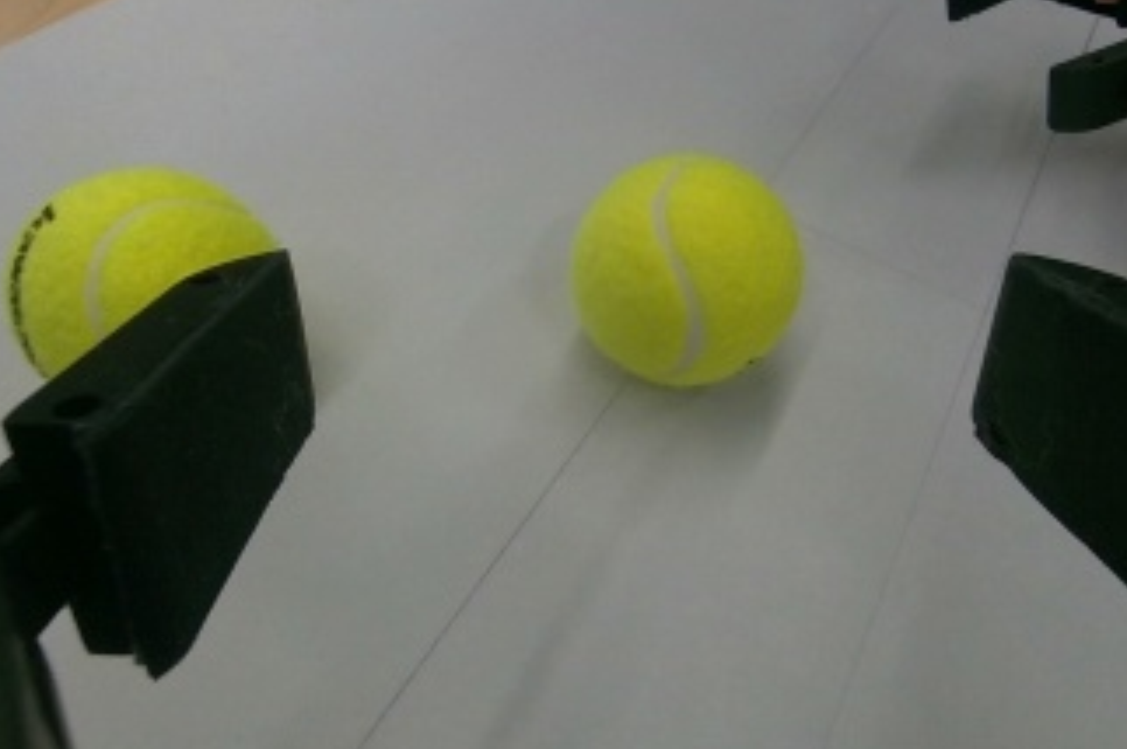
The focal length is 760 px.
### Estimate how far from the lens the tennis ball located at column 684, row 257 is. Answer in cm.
Around 19 cm.

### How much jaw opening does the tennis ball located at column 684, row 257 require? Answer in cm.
Around 6 cm.

